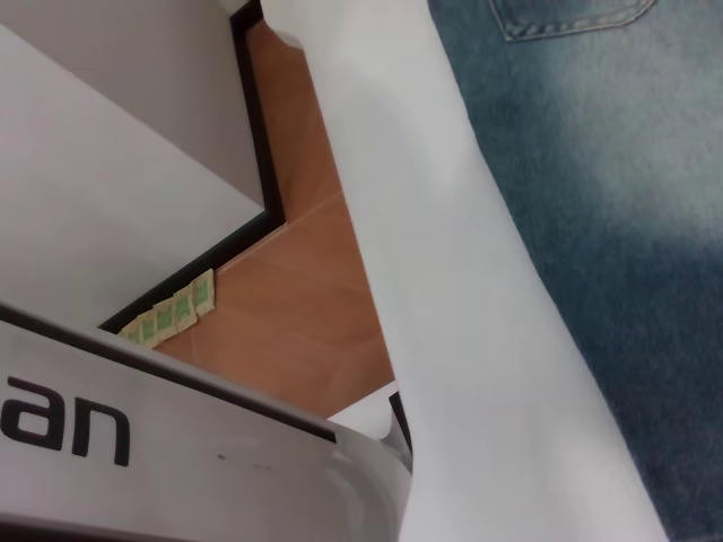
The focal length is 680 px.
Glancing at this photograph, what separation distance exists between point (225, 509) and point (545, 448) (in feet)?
1.09

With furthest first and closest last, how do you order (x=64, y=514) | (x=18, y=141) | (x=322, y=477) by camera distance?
(x=18, y=141), (x=322, y=477), (x=64, y=514)

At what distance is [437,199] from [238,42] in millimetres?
1719

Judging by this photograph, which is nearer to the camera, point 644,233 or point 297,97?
point 644,233

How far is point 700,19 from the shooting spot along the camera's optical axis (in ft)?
1.01

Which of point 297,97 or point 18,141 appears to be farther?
point 297,97

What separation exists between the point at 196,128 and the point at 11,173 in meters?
0.37

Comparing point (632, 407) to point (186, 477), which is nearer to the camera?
point (632, 407)

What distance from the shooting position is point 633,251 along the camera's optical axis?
11.09 inches

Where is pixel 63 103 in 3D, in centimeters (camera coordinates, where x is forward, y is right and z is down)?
(122.2, -54.0, -30.0)

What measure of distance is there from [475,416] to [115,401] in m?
0.30

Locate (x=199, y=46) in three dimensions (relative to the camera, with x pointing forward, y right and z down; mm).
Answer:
(1674, -412, -550)

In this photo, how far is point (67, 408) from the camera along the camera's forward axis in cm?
44.9

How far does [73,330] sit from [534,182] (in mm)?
367

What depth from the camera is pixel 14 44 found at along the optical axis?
3.658 feet

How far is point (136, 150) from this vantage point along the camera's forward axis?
1.35 meters

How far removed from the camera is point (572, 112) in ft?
1.07

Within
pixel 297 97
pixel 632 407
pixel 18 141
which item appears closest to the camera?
pixel 632 407

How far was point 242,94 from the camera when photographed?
1.77 m

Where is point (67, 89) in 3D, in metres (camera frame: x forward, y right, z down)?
(1.204, -0.526, -0.320)

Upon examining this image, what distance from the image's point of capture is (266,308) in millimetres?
1498

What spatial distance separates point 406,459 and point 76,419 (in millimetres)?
440

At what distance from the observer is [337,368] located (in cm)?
131.5
